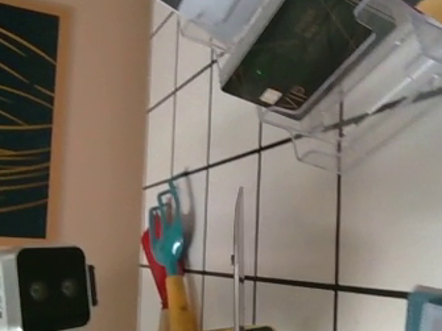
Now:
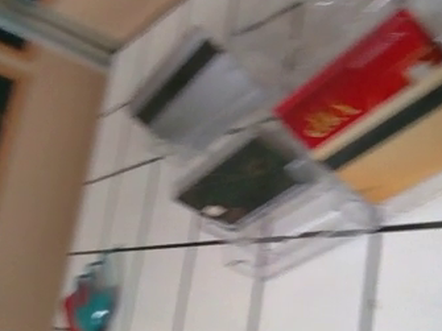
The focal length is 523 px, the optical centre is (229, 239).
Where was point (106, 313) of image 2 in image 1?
[182, 242]
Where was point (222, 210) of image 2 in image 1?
[281, 93]
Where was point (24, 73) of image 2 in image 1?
[66, 6]
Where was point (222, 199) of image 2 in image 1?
[278, 78]
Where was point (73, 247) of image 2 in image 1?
[146, 180]
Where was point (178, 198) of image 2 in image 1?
[225, 88]
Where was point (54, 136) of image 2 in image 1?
[109, 69]
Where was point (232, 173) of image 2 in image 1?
[284, 38]
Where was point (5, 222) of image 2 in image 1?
[76, 166]
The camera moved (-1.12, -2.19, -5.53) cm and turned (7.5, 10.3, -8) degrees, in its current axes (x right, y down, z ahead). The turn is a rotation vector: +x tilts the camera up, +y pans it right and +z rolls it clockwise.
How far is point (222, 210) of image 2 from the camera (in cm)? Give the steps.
Same point in image 1: (281, 93)
Lens distortion: small
With the camera's turn undone = (281, 93) rotated by (-7.5, -10.3, 8) degrees = (201, 167)
Shift in y = 167 - 210 = -43 px
Pixels from centre = 167 - 239 = -72 px
Depth = (focal length * move down - pixels from centre * move ahead) / shift = (523 * (-2.19) - (-72) * (-5.53)) / (-43) = (-1145.37 - 398.16) / (-43) = -1543.53 / (-43) = 35.9 cm
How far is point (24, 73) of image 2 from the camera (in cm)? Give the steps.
Same point in image 1: (66, 6)
Lens distortion: small
With the camera's turn undone = (66, 6) rotated by (-7.5, -10.3, 8) degrees = (-1, 44)
Shift in y = 44 - 73 = -29 px
Pixels from centre = 44 - 239 = -195 px
Depth = (focal length * move down - pixels from centre * move ahead) / shift = (523 * (-2.19) - (-195) * (-5.53)) / (-29) = (-1145.37 - 1078.35) / (-29) = -2223.72 / (-29) = 76.7 cm
